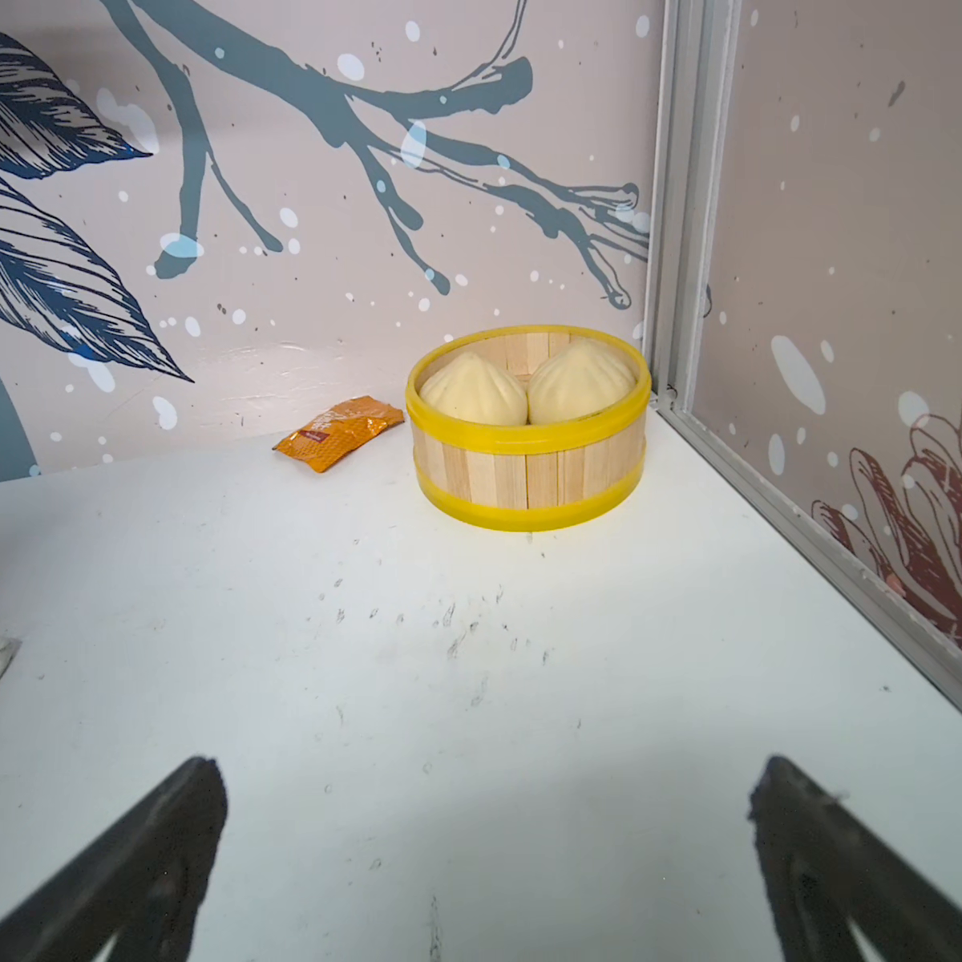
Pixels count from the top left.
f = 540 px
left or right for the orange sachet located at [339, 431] Left
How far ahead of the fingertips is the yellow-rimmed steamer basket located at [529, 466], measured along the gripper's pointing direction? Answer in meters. 0.221 m
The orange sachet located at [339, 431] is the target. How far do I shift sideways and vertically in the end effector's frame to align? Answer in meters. Left: 0.116 m / down: 0.075 m
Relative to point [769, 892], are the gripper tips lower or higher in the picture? Higher
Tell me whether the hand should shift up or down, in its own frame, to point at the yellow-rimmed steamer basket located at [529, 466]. Down
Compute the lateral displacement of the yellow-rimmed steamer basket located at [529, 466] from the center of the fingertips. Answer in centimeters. Right: 2.7 cm
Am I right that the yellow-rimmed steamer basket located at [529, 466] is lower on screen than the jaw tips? No
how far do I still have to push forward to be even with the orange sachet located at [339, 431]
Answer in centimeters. 33.9 cm
